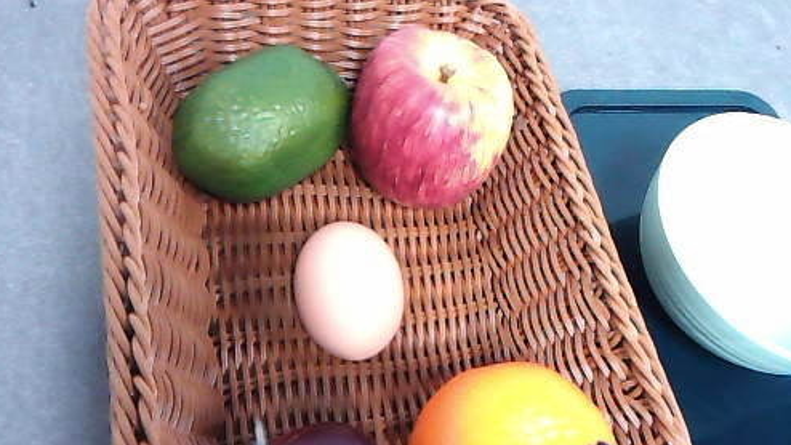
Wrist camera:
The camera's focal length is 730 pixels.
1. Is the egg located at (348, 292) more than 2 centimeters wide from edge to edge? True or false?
true
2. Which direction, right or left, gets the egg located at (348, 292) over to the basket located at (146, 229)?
left
